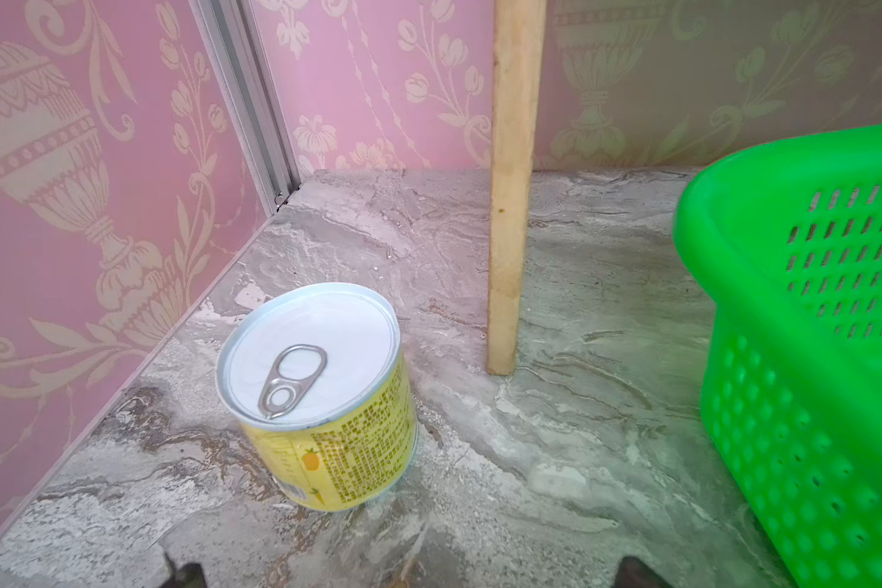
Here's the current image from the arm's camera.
**Question:** Let's figure out how wide the small yellow can @ (312,374) is. [mm] Reply in plain English.
**Answer:** A grasp on the small yellow can @ (312,374) requires a jaw opening of about 64 mm.

**Question:** If I'm looking through this camera, how far away is the small yellow can @ (312,374), in mm? Reply in plain English.
**Answer:** The image puts the small yellow can @ (312,374) at a depth of 157 mm.

**Question:** Figure out the length of the small yellow can @ (312,374). [mm] Reply in plain English.
**Answer:** The true length of the small yellow can @ (312,374), not its pixel size, is 93 mm.

**Question:** how far away is the green basket @ (841,236) from the camera in this shot
[mm] Reply in plain English.
**Answer:** Measured from the camera, the green basket @ (841,236) is 170 mm away.

